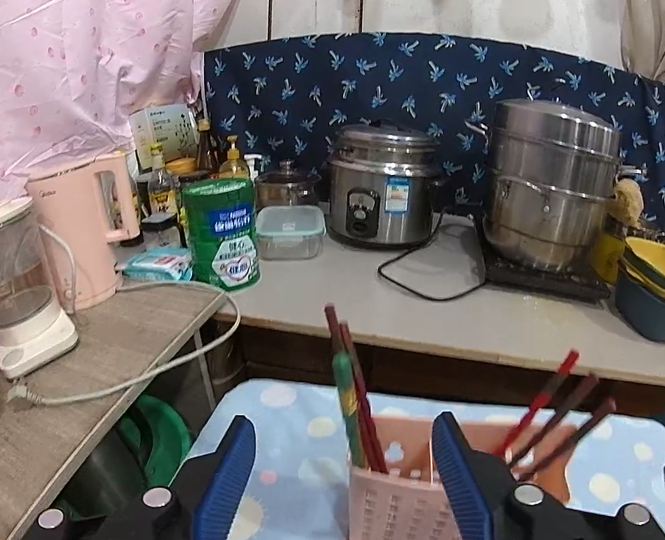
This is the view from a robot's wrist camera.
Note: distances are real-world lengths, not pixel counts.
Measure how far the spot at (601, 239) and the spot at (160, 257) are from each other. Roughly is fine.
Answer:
39 in.
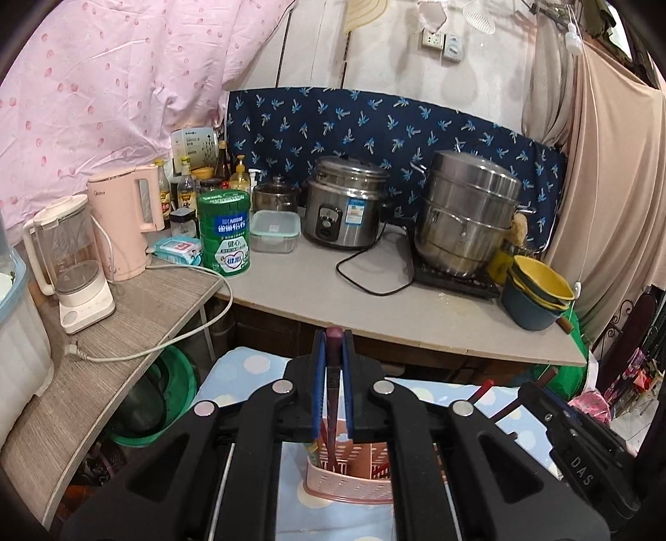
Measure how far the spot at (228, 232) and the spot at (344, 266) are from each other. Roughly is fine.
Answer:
13 in.
